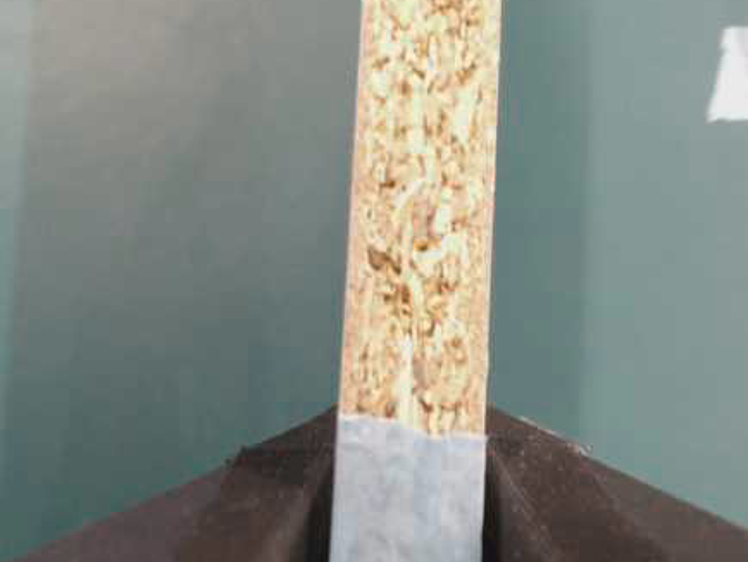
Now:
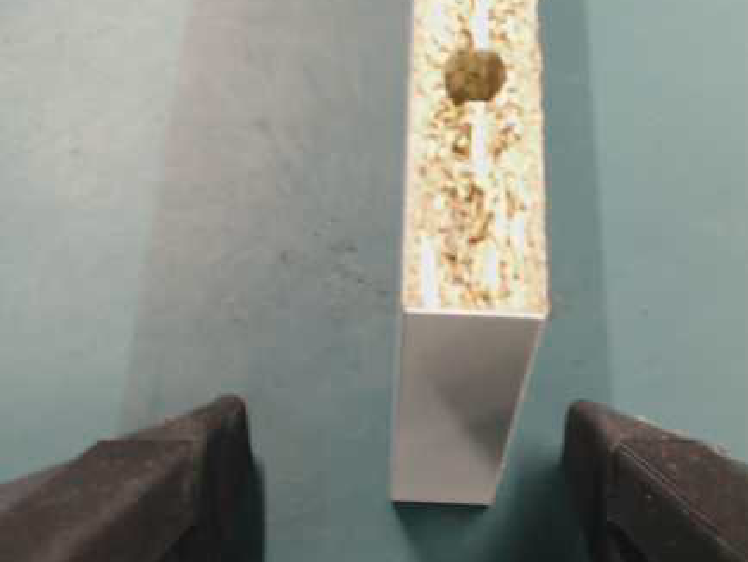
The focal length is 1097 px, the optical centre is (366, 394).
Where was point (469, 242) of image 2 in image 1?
moved
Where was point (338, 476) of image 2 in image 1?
out of view
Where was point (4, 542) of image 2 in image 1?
on the gripper
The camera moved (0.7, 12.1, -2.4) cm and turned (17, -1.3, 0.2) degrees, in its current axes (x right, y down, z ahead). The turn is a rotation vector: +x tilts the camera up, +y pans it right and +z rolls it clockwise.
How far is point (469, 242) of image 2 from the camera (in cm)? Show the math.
Same point in image 1: it moved, so can't triangulate
Estimated depth ≈ 11.4 cm
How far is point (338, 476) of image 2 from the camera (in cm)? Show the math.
Same point in image 1: out of view, so can't triangulate
Estimated depth ≈ 15.9 cm
